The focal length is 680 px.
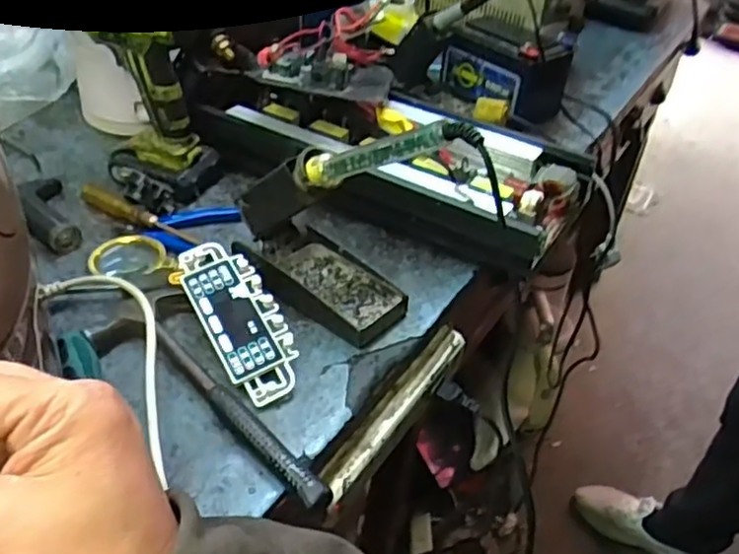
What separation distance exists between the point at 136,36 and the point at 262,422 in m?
0.40

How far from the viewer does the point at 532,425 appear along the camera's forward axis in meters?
1.40

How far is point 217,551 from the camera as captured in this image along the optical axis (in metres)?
0.24

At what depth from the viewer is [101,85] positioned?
0.82 metres

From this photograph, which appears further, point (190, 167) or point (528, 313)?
point (528, 313)

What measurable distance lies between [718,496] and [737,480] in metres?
0.08

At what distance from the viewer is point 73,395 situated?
0.800 ft

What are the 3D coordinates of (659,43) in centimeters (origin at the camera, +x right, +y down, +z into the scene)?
(51.2, -41.2, 120.3)

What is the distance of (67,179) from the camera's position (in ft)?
2.52

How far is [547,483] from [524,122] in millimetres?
787

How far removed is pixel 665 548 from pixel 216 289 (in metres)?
1.10

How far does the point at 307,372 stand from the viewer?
56.3 cm

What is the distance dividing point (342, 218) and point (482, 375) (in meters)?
0.78

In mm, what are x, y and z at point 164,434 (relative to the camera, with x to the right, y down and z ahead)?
(-153, 117, 508)

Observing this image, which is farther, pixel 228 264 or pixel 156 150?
pixel 156 150

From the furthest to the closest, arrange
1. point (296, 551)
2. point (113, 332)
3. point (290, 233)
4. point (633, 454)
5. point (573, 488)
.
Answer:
point (633, 454) > point (573, 488) > point (290, 233) > point (113, 332) > point (296, 551)

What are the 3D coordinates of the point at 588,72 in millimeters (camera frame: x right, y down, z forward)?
(357, -334, 1112)

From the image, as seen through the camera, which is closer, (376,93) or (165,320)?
(165,320)

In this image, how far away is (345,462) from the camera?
1.766 feet

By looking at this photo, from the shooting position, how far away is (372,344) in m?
0.59

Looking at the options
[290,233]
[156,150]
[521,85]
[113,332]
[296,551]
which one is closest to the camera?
[296,551]

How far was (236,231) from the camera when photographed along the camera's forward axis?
708 millimetres

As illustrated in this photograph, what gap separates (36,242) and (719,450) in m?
1.01
